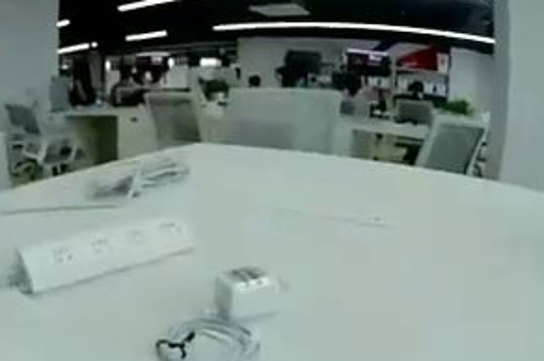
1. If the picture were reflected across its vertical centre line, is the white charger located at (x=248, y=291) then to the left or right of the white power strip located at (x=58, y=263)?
left
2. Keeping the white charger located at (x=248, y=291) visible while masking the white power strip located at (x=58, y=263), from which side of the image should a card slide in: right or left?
left
